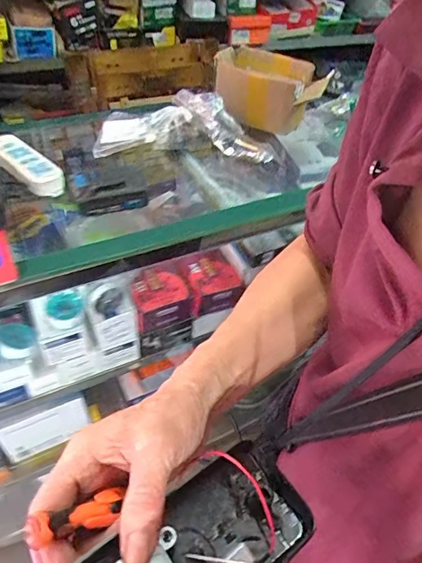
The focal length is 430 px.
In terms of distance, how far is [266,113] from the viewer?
3.061ft

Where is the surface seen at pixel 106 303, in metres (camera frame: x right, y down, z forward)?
(-0.165, 0.035, 0.683)

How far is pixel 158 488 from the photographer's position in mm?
245

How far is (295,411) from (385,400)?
0.177m

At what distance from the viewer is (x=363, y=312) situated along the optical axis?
28.5 cm

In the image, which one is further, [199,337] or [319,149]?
[319,149]

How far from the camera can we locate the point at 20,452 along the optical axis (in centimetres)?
84.1

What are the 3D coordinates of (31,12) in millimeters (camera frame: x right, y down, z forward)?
(-666, -1002, 1614)

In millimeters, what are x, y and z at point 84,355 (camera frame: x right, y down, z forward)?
(-215, 125, 738)

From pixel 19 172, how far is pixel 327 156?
0.719 m

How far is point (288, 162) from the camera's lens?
1.120 meters

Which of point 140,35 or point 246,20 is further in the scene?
point 246,20

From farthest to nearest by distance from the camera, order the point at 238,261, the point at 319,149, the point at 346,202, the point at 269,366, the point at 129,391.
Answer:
1. the point at 319,149
2. the point at 129,391
3. the point at 238,261
4. the point at 269,366
5. the point at 346,202

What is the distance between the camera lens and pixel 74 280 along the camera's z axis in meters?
0.608

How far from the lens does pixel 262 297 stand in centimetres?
39.4

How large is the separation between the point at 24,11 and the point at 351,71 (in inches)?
69.02

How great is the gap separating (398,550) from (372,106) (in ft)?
0.934

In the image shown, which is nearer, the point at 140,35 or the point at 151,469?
the point at 151,469

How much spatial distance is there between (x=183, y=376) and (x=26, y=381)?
49.2 cm

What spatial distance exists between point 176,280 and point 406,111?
0.563 m

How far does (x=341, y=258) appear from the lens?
34.4cm

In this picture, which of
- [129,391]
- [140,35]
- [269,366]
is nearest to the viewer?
[269,366]

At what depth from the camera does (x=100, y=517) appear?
264 millimetres
